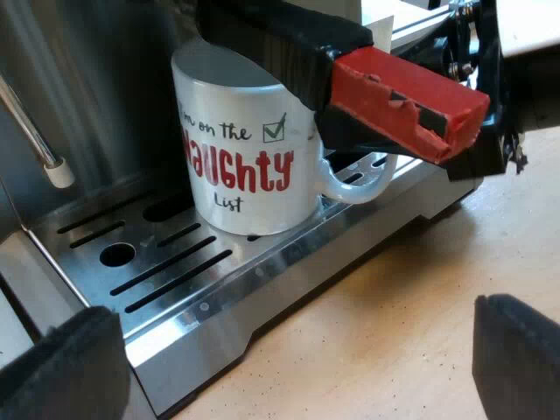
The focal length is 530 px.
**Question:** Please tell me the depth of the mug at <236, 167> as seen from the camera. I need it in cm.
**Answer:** 28.1 centimeters.

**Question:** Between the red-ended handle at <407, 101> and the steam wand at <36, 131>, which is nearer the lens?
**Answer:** The red-ended handle.

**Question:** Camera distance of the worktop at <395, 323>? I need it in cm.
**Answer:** 33.9 centimeters.

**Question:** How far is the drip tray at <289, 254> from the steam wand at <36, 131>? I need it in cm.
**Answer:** 15.4 centimeters.

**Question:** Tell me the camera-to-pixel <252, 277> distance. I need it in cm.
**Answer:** 29.7 centimeters.

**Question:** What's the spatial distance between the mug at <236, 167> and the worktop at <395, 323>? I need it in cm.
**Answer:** 14.5 centimeters.

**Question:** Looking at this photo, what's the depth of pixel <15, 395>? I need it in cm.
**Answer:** 8.3 centimeters.

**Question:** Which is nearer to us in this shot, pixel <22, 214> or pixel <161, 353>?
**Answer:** Pixel <161, 353>.

